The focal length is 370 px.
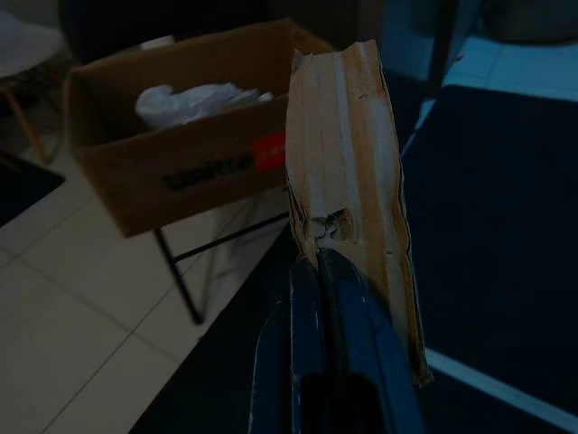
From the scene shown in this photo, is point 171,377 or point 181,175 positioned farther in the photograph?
point 171,377

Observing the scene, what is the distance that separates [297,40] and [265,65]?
8.6cm

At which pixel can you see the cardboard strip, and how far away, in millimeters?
(348, 162), 124 millimeters

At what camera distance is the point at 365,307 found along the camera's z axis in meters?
0.076

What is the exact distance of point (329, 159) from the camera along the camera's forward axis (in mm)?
127

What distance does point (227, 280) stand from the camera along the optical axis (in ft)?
3.197

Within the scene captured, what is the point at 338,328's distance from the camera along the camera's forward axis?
7.3 centimetres

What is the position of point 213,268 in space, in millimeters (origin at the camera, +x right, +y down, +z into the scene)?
(-202, 151, 1012)

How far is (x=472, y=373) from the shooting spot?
0.737 m

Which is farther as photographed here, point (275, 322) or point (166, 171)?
point (166, 171)

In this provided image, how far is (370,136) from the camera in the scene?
0.126m

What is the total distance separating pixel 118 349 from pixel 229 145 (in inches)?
24.76

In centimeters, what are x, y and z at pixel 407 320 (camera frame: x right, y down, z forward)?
(3.4, 3.1, 10.5)

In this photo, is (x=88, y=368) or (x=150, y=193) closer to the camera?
(x=150, y=193)

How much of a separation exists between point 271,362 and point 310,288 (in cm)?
2.4

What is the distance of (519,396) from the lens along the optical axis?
0.701 m

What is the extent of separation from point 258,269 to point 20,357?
609 mm

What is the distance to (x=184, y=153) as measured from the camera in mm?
517
